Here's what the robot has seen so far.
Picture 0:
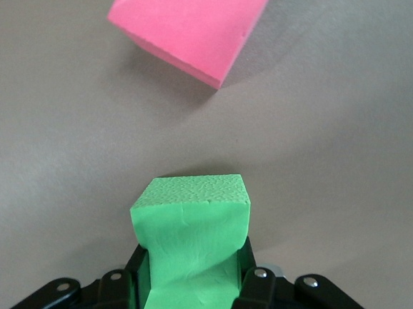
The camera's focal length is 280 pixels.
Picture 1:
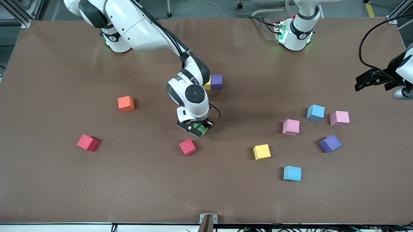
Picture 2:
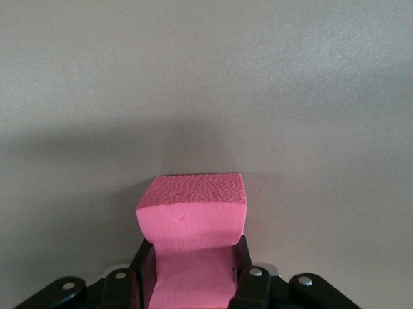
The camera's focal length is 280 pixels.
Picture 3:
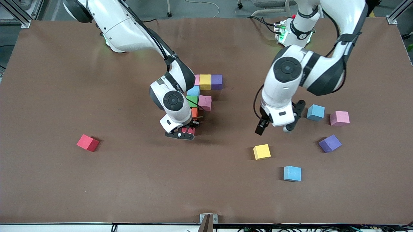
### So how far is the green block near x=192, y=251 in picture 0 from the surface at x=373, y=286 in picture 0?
15.3 centimetres

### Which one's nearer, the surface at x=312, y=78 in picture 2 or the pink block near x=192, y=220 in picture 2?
The pink block near x=192, y=220 in picture 2

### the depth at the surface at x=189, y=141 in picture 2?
19.5 centimetres

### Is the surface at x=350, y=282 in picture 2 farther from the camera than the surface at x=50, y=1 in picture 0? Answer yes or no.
Yes

